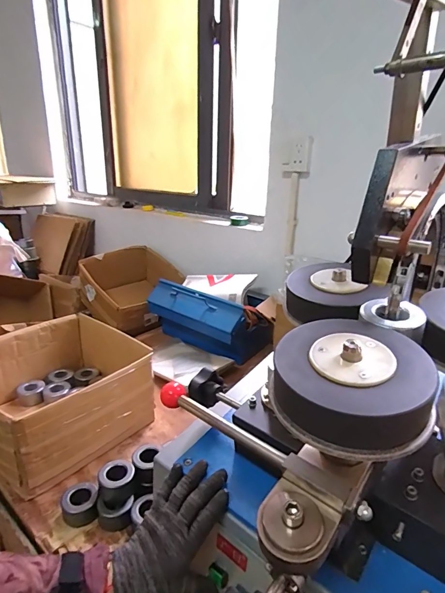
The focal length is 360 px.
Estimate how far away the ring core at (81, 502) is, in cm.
61.8
